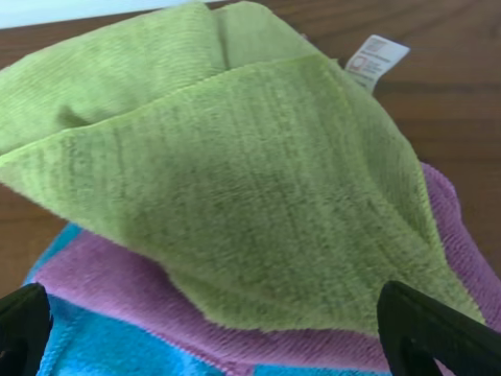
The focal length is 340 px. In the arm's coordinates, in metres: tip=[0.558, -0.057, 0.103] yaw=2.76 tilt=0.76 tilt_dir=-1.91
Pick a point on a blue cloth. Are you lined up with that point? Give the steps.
Blue cloth: pixel (98, 346)
Where the gripper would land if lowered vertically: (211, 308)
Gap right in the picture ≈ -0.057 m
Gap up in the picture ≈ -0.019 m
Picture right, in the arm's axes = (cos(yaw), sin(yaw)) = (cos(2.76), sin(2.76)) = (-0.928, 0.372)
Picture up, in the arm's axes = (-sin(yaw), cos(yaw)) = (-0.372, -0.928)
Move = gap right × picture right + gap up × picture up = -0.057 × (-0.928, 0.372) + (-0.019) × (-0.372, -0.928) = (0.060, -0.004) m
Target = tip + move = (0.558, -0.057) + (0.060, -0.004) = (0.618, -0.061) m
Distance to move = √(0.060² + (-0.004)²) = 0.060 m
Lined up (within 0.02 m)? 0.060 ≥ 0.02, so no
